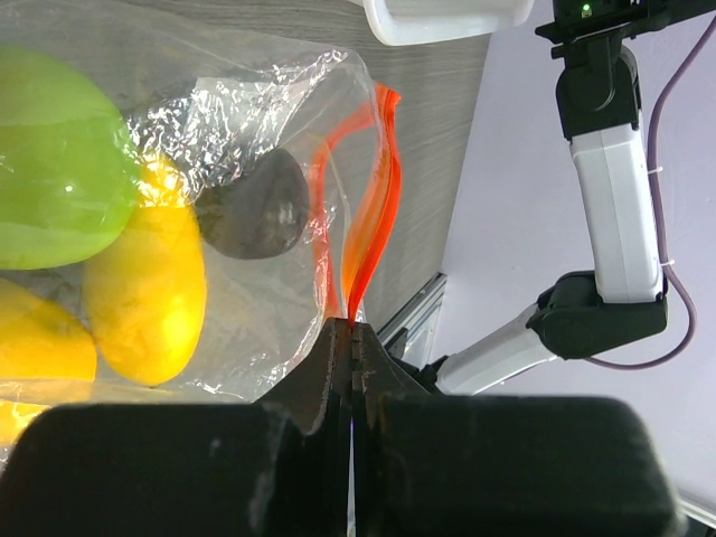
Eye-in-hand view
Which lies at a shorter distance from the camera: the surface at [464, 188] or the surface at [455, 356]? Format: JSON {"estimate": "surface at [455, 356]"}
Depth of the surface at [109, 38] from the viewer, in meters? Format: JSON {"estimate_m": 0.211}
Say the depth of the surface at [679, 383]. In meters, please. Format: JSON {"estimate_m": 0.793}
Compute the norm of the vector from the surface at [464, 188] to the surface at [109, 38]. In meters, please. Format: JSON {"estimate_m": 0.724}
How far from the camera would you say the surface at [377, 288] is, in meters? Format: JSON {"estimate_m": 0.638}
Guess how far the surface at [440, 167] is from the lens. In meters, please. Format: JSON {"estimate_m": 0.699}
